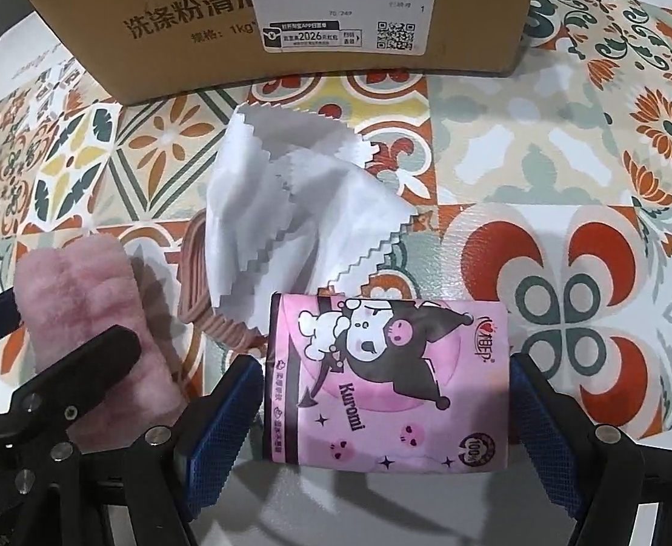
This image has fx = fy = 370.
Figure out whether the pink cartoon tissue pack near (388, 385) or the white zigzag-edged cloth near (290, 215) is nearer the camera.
the pink cartoon tissue pack
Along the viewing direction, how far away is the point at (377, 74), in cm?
around 16.3 centimetres
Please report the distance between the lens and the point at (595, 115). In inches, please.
around 5.4 inches
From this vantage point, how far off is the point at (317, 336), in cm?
around 10.5 centimetres
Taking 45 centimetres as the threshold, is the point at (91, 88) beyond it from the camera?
no
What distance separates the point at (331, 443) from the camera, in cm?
around 9.8 centimetres
